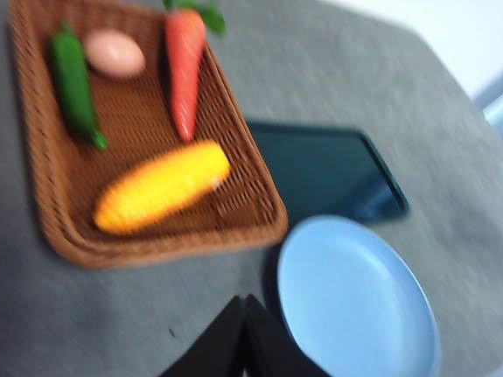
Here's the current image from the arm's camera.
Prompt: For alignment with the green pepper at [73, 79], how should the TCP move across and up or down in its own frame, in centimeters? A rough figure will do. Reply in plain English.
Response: Aligning the claw with the green pepper at [73, 79] in the tool frame takes 15 cm left and 6 cm up.

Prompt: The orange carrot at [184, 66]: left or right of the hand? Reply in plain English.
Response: The lateral correction needed for the orange carrot at [184, 66] is to the left.

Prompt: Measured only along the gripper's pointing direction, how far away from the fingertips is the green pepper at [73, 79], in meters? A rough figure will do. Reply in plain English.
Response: Projected onto the approach axis, the distance from the fingertips to the green pepper at [73, 79] comes to 0.26 m.

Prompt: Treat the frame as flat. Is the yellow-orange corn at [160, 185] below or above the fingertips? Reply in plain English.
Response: In the frame, the yellow-orange corn at [160, 185] is above the fingertips.

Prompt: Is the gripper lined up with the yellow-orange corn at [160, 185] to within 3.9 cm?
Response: no

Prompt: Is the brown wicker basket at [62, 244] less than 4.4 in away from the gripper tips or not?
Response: no

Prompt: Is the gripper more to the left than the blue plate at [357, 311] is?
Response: yes

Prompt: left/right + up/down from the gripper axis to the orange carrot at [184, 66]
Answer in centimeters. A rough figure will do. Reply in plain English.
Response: In the end effector's frame, pointing the fingers straight at the orange carrot at [184, 66] calls for a shift of 6 cm left and 7 cm up.

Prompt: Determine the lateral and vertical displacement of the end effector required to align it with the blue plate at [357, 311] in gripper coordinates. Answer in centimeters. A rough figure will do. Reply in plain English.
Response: The alignment correction needed for the blue plate at [357, 311] in the gripper frame is 12 cm right and 18 cm down.

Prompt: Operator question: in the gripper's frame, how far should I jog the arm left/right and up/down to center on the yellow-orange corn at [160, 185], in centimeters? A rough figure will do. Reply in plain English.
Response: In gripper coordinates, pointing the fingers straight at the yellow-orange corn at [160, 185] calls for a shift of 7 cm left and 2 cm down.

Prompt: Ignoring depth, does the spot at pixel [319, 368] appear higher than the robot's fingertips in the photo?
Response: No.

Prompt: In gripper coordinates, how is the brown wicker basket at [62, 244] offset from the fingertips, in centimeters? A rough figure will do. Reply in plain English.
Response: Using the gripper's own axes, the move from the fingertips to the brown wicker basket at [62, 244] is 11 cm left, 3 cm down and 12 cm forward.

